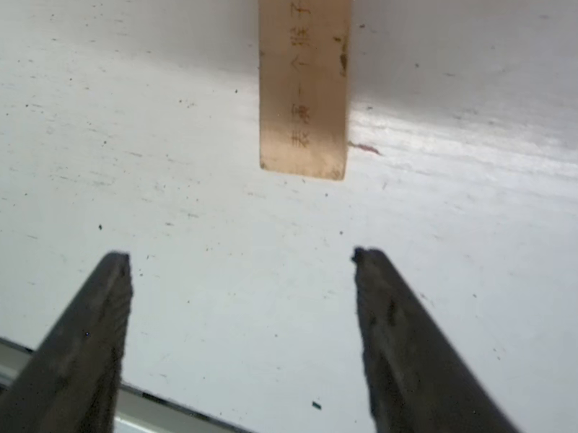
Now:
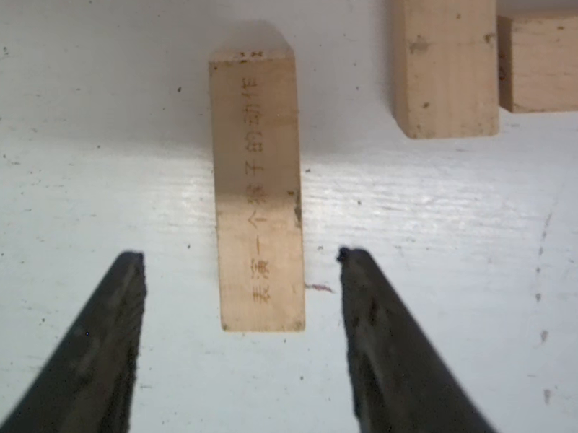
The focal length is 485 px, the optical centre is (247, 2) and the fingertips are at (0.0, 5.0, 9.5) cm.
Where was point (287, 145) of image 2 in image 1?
out of view
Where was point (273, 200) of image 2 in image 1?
[318, 45]
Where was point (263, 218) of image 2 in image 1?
[307, 62]
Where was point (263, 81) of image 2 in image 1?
out of view
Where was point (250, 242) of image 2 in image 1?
[291, 86]
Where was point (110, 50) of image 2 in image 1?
out of view
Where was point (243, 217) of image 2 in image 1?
[286, 60]
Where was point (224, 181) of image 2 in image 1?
[268, 21]
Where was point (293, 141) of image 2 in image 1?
out of view
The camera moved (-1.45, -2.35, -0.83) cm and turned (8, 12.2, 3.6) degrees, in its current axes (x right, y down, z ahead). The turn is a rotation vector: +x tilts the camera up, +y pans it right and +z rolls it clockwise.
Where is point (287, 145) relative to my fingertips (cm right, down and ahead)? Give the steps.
In image 1: out of view, so can't triangulate
Depth ≈ 13.4 cm
Right of the camera ≈ 1.1 cm
Down from the camera ≈ 3.7 cm
From the fingertips = (right, down, depth) - fingertips = (1.1, 3.7, 13.4) - (0.0, 5.0, 9.5) = (1.1, -1.3, 3.9) cm
Between the fingers? no
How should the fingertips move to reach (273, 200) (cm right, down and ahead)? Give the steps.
In image 1: (318, 45)
Lens distortion: small, but non-square pixels can throw off triangulation
Depth ≈ 13.4 cm
Right of the camera ≈ 0.7 cm
Down from the camera ≈ 5.1 cm
From the fingertips = (right, down, depth) - fingertips = (0.7, 5.1, 13.4) - (0.0, 5.0, 9.5) = (0.7, 0.1, 3.9) cm
Between the fingers? no
